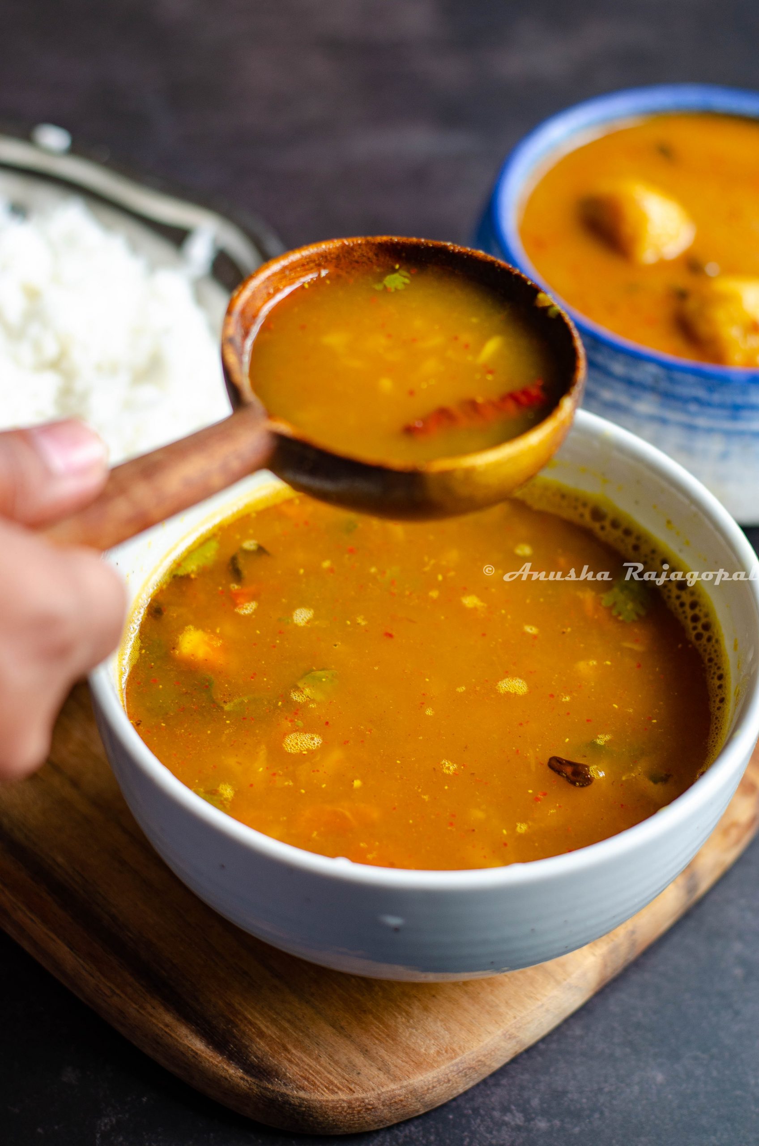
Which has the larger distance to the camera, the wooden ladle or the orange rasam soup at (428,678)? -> Farther: the orange rasam soup
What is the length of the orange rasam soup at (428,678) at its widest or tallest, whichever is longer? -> 0.138 m or so.
